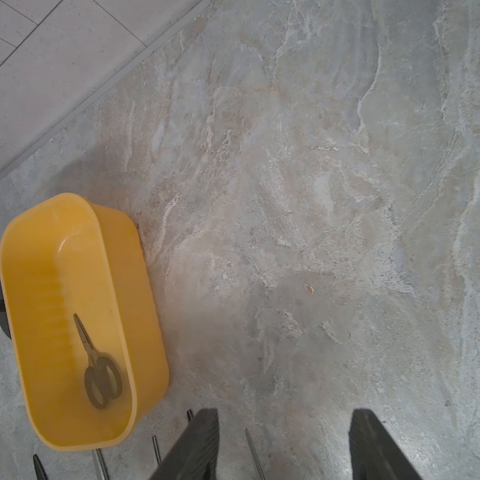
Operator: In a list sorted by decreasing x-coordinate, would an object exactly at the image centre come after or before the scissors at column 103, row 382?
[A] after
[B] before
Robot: B
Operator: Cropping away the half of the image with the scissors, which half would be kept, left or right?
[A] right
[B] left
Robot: A
